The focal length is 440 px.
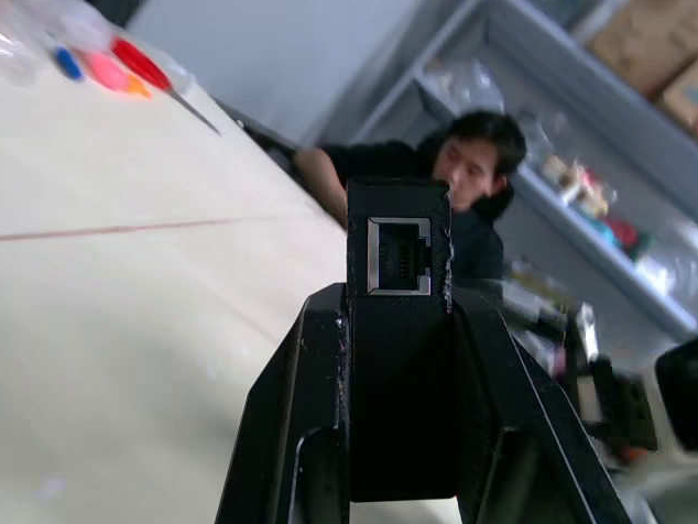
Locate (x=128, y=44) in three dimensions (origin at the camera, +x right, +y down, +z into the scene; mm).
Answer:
(-295, -291, 575)

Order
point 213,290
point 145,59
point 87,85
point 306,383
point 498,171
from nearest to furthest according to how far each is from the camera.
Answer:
point 306,383 → point 213,290 → point 87,85 → point 145,59 → point 498,171

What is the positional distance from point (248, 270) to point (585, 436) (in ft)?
1.009

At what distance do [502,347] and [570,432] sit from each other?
1.6 centimetres

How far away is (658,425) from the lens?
0.179m

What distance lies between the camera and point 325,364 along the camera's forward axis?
64 millimetres

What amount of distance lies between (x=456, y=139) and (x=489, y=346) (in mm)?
1036

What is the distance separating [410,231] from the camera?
84 millimetres

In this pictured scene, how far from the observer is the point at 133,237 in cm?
26.4

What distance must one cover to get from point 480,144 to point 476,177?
77 mm

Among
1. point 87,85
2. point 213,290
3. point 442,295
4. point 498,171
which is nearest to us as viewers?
point 442,295

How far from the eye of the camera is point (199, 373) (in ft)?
0.696

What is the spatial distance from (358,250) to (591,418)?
6.47 inches

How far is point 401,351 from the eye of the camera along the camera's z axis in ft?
0.260

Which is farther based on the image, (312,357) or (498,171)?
(498,171)

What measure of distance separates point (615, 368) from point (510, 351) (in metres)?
0.163

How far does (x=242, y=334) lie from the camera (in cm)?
27.0

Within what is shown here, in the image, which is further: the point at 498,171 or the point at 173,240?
the point at 498,171

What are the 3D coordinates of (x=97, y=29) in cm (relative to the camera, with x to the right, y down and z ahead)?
(-24.0, -22.3, 41.0)

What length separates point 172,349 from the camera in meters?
0.211

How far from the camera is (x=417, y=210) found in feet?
0.279

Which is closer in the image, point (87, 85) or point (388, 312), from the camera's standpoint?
point (388, 312)

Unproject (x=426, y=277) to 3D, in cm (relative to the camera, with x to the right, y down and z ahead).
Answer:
(1.5, 0.3, 8.2)
